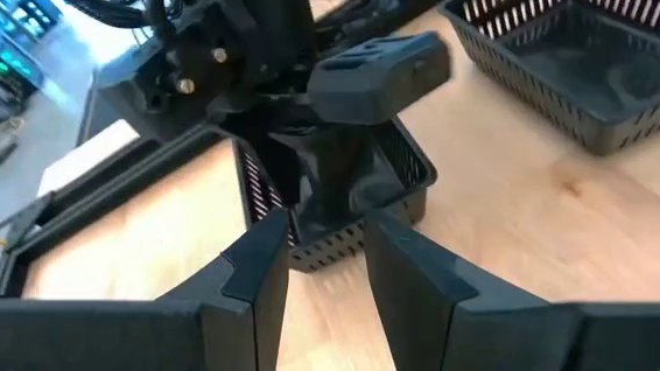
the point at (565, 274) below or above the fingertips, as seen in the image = below
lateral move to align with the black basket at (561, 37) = 18.7 cm right
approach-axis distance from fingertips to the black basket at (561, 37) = 19.2 cm
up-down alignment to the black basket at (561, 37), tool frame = 4.9 cm up
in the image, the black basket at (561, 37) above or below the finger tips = above
